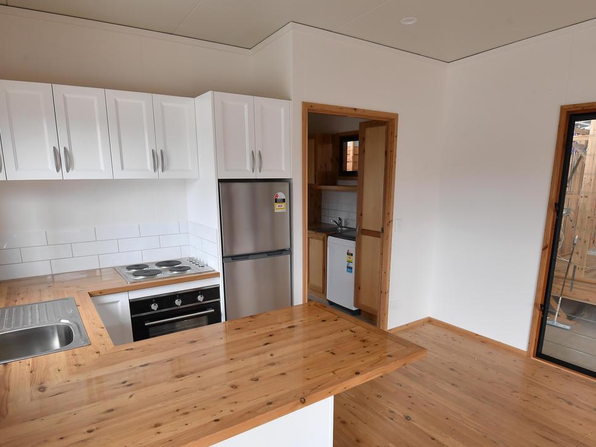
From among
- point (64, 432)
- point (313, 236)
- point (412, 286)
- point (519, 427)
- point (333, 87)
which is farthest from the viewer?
point (313, 236)

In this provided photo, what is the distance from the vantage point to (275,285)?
294cm

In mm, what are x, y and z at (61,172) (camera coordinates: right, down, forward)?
(-1582, -344, 2461)

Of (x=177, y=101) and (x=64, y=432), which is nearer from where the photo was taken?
(x=64, y=432)

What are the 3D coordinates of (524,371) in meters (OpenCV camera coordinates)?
(1.98, 1.29, 2.97)

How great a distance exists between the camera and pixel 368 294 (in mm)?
3962

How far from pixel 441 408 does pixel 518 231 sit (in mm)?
1739

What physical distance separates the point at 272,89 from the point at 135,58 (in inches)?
43.6

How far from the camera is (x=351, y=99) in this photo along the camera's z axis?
122 inches

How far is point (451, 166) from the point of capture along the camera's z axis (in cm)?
368

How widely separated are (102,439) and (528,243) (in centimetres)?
339

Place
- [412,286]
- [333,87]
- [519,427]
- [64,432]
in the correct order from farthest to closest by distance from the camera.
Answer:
[412,286] → [333,87] → [519,427] → [64,432]

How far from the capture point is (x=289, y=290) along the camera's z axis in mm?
3019

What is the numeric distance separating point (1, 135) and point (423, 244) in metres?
3.64

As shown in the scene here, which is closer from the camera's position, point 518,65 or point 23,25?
point 23,25

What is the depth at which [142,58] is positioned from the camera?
2.94 m

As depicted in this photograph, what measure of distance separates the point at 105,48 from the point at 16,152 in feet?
3.47

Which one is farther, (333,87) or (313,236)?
(313,236)

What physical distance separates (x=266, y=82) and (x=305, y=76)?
0.48m

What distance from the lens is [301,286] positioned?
3082 mm

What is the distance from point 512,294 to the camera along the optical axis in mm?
3255

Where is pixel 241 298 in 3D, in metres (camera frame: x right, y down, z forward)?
(-0.45, 0.60, 2.84)

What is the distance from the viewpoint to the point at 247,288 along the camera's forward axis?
2.84 meters
